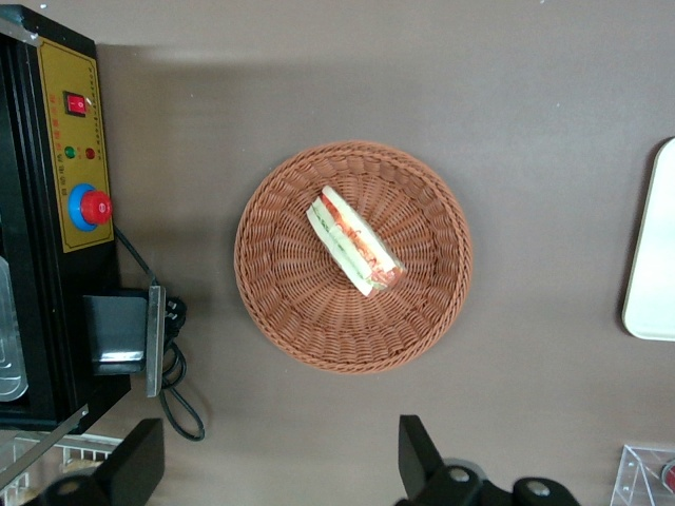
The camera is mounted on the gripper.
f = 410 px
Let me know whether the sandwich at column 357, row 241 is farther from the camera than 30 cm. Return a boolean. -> True
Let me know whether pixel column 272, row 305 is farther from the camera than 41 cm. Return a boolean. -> True
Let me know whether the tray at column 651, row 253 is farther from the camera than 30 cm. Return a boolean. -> True
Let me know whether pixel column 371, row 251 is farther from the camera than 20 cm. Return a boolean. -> True
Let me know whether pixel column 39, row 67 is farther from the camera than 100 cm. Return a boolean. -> False
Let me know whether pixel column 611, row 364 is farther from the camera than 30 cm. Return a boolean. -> True
